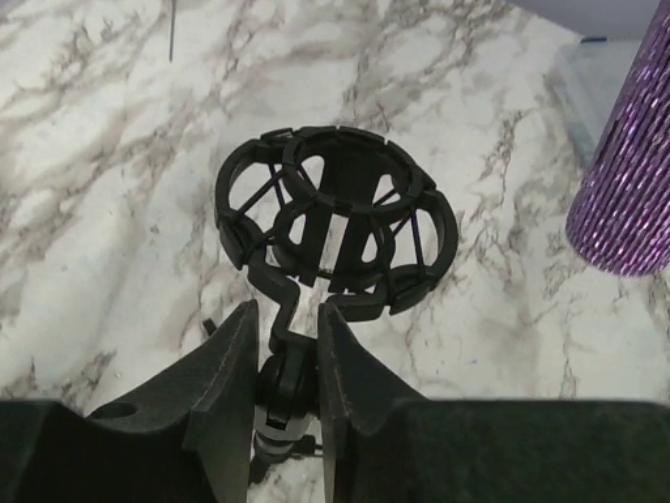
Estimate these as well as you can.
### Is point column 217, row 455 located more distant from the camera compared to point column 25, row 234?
No.

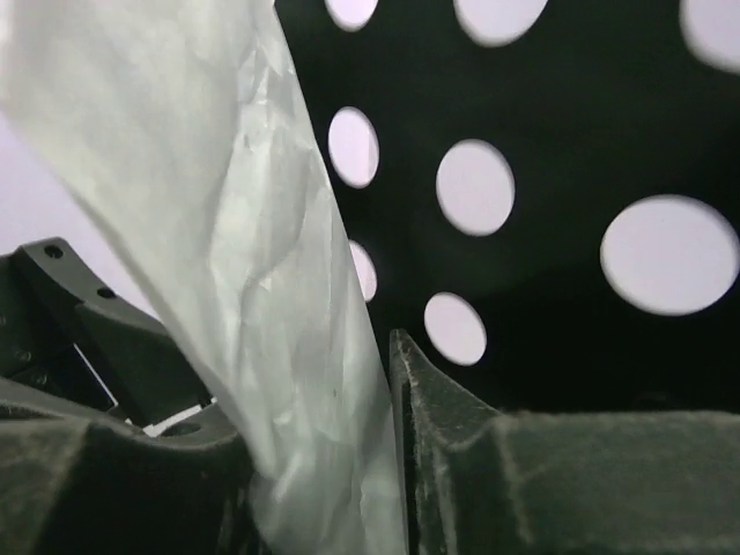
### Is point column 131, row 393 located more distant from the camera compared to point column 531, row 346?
Yes.

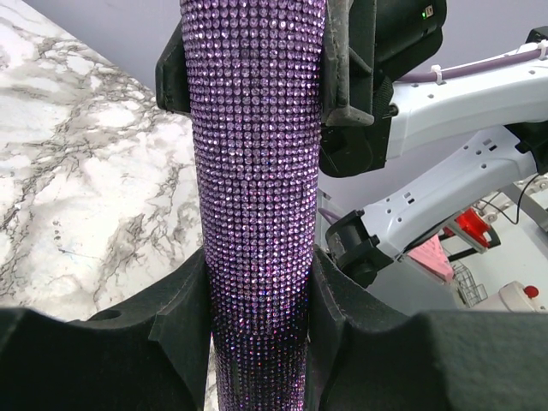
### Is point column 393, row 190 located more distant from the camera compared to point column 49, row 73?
Yes.

